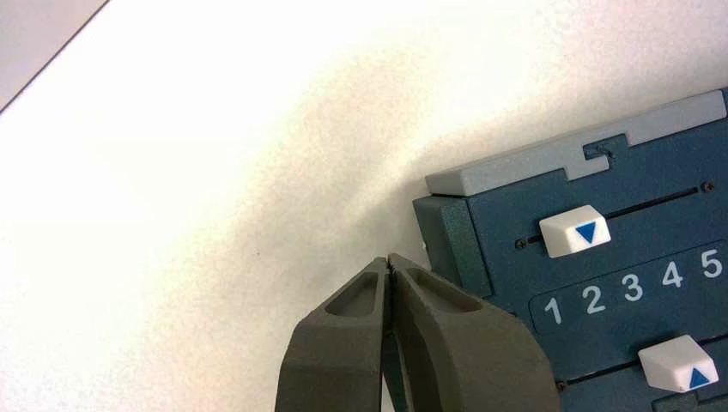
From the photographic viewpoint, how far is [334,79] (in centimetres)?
21.5

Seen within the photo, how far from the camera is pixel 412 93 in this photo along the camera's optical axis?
0.706 ft

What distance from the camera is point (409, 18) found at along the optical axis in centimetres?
21.3

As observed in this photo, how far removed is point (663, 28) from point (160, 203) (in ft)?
1.015

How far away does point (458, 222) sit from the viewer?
0.450ft

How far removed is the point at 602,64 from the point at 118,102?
27.9 centimetres

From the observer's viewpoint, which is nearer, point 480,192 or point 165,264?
point 480,192

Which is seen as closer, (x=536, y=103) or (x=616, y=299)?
(x=616, y=299)

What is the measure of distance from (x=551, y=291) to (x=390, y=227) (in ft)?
0.328

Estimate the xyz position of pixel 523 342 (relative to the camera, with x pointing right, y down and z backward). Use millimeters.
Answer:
(32, 27, -74)

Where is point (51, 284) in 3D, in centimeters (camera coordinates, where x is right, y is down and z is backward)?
(-18.4, 4.6, -21.7)

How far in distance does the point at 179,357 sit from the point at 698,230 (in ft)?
0.871

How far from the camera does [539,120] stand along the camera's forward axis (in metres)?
0.213

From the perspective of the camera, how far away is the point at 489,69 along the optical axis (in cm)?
21.4

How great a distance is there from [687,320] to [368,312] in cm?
12.9

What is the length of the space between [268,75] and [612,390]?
8.73 inches

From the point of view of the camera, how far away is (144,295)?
221 mm

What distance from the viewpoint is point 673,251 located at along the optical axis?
0.136m

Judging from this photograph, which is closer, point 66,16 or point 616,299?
point 616,299

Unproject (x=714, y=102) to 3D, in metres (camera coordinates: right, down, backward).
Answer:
(0.127, -0.038, -0.134)

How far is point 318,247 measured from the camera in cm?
22.0
